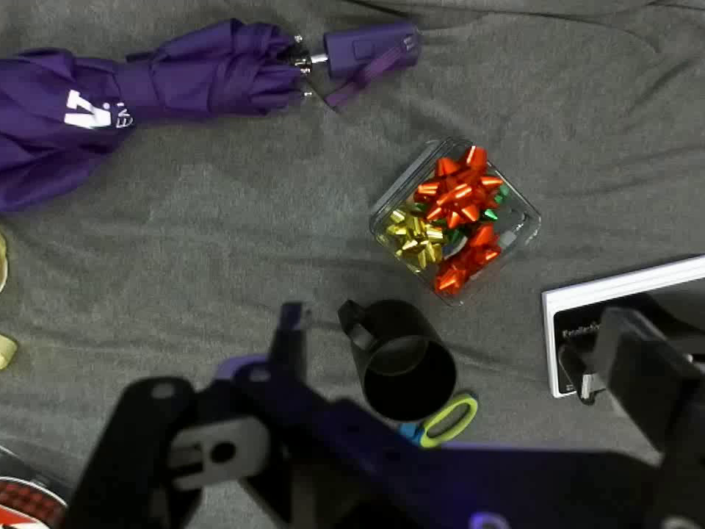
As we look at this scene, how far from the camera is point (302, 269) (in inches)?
20.81

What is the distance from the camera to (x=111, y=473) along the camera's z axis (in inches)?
3.36

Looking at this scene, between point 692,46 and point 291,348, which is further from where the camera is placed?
point 692,46

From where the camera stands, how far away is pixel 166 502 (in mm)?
85

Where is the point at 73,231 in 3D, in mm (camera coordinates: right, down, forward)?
(-253, -30, 493)

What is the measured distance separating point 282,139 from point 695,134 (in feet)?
1.318

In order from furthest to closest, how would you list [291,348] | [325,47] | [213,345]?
[213,345], [325,47], [291,348]

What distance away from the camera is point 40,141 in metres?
0.404

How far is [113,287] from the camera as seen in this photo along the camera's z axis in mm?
514

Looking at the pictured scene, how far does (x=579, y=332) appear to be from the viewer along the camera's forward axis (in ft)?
1.869

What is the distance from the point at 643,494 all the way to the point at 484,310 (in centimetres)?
49.5

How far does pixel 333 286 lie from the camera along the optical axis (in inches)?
21.16

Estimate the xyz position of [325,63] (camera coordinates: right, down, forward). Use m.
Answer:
(-0.023, -0.172, 0.463)

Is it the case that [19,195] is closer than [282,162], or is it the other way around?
[19,195]

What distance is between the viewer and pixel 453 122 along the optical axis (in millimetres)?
496

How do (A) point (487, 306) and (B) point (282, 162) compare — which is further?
(A) point (487, 306)

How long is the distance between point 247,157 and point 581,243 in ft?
1.128

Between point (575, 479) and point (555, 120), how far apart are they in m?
0.478

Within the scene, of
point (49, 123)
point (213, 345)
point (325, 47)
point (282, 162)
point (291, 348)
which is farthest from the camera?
point (213, 345)

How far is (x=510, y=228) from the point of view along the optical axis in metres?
0.446

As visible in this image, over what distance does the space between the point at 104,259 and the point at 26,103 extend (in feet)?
0.525

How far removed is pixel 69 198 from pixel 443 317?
1.224 feet

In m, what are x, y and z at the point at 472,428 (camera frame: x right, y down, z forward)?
(0.136, 0.186, 0.606)
